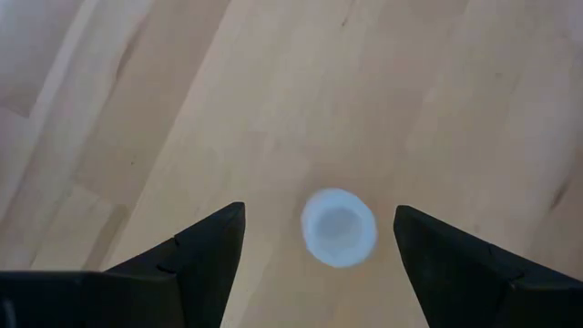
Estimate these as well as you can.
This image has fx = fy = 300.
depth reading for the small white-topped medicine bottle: 18.1 cm.
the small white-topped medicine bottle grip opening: 4.6 cm.
